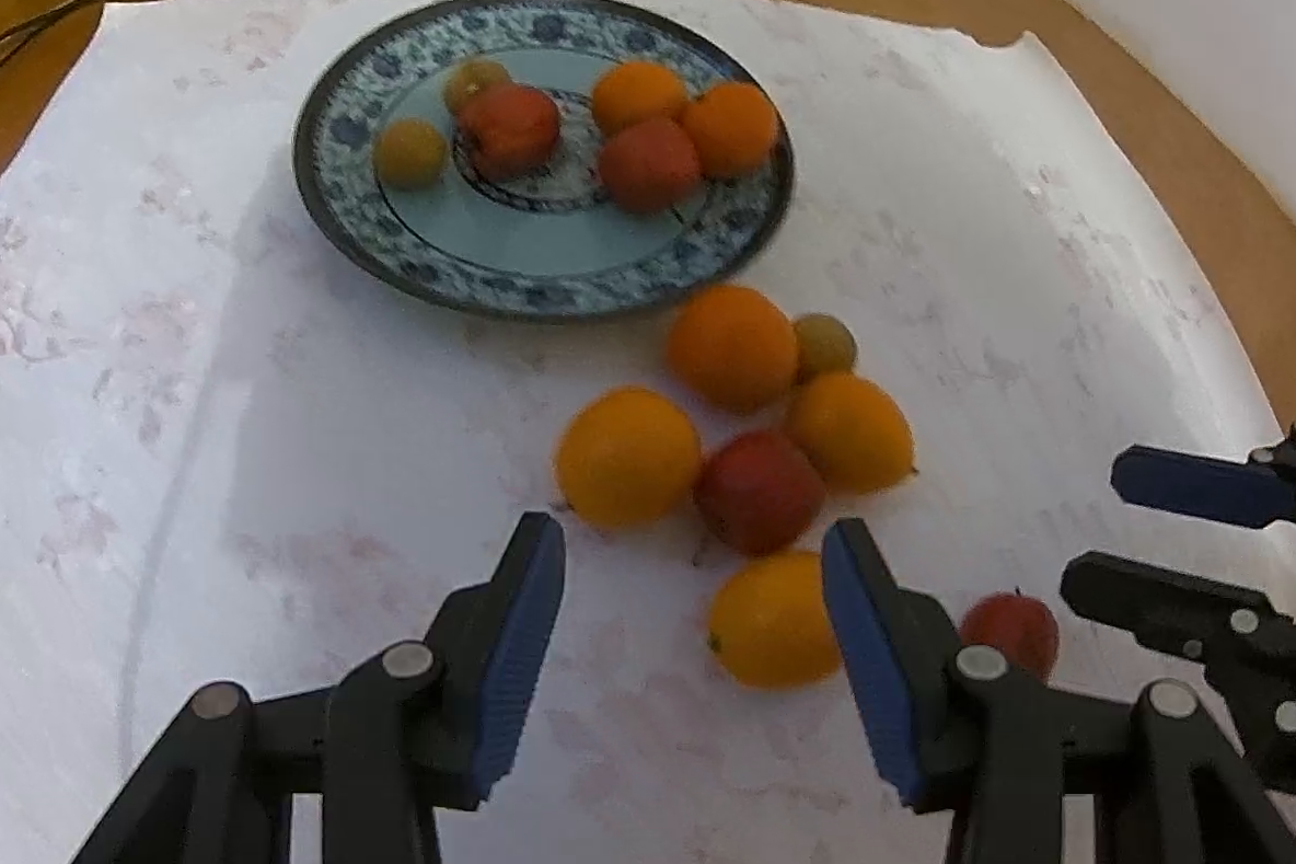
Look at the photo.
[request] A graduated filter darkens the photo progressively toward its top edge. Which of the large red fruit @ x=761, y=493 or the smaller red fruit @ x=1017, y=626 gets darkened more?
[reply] The large red fruit
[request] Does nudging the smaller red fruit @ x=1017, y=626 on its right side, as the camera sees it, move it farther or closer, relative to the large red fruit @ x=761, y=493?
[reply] Closer
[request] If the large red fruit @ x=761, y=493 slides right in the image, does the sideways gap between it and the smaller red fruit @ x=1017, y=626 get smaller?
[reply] Yes
